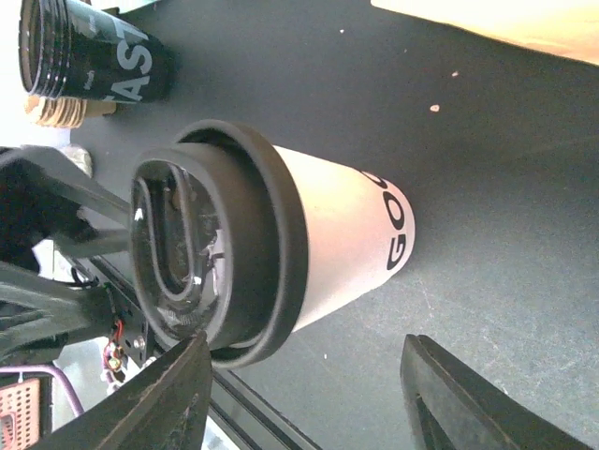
estimated depth of point (42, 159) - 7.6 in
point (328, 153) range from camera - 9.1 in
nearer of point (492, 200) and point (391, 108) - point (492, 200)
dist point (328, 153) to point (346, 52) - 2.4 in
closer to viewer point (346, 52) vs point (258, 43) - point (346, 52)
point (310, 267) camera distance - 4.5 in
